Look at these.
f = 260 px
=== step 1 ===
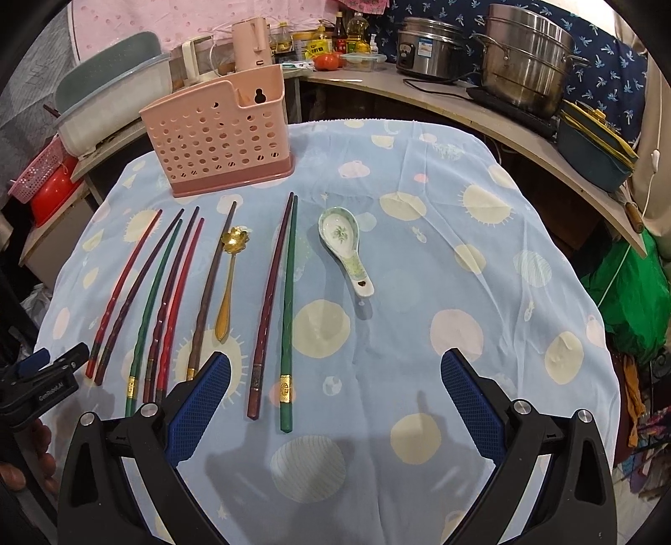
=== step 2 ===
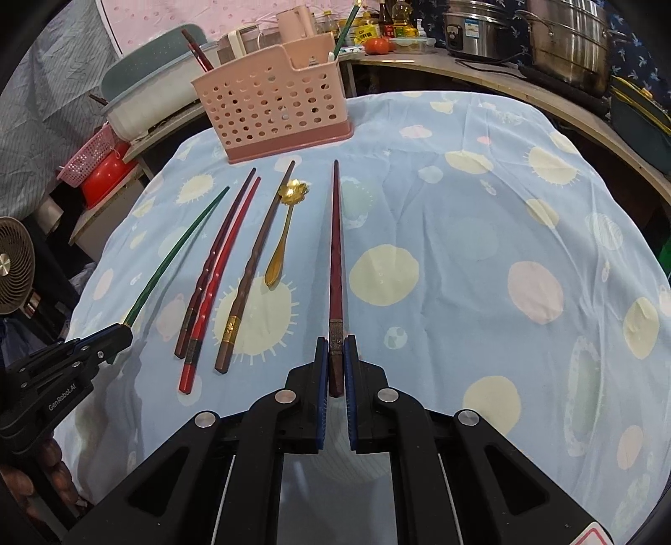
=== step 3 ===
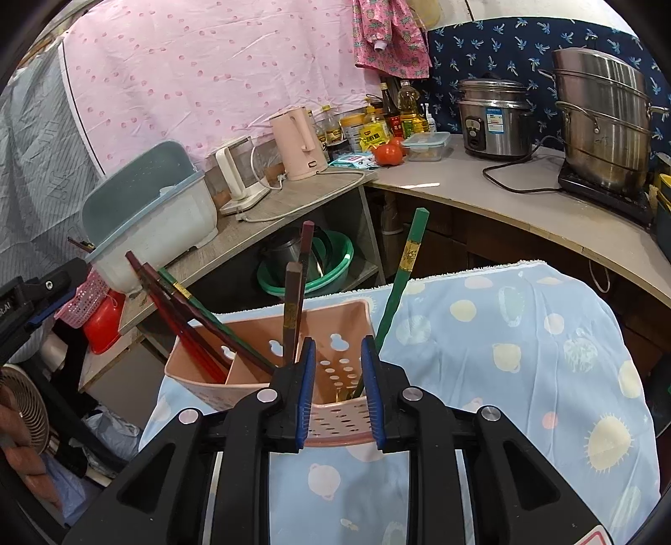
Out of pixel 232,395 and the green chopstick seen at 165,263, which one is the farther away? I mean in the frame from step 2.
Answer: The more distant is the green chopstick seen at 165,263.
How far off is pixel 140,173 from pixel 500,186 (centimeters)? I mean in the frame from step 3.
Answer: Just about 101 cm.
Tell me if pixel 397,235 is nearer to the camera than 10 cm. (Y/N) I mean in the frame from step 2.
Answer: N.
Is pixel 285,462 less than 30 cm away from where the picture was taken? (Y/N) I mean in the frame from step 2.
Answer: Y.
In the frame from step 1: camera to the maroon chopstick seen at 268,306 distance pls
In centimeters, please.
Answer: I'd estimate 21 cm.
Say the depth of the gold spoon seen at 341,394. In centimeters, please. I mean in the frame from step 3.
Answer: Close to 27 cm.
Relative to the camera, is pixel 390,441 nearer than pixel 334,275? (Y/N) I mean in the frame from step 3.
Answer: Y.
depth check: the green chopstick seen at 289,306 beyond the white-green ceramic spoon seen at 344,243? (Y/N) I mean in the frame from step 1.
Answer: N.
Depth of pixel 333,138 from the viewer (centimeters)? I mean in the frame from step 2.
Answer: Its depth is about 30 cm.
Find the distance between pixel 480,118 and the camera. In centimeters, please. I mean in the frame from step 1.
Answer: It's about 46 cm away.
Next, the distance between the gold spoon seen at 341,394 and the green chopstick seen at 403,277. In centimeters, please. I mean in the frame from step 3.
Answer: Looks like 17 cm.
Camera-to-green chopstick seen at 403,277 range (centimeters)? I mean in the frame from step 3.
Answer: The green chopstick seen at 403,277 sits about 16 cm away.
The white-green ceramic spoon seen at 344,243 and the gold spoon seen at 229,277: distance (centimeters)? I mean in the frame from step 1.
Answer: Around 11 cm.
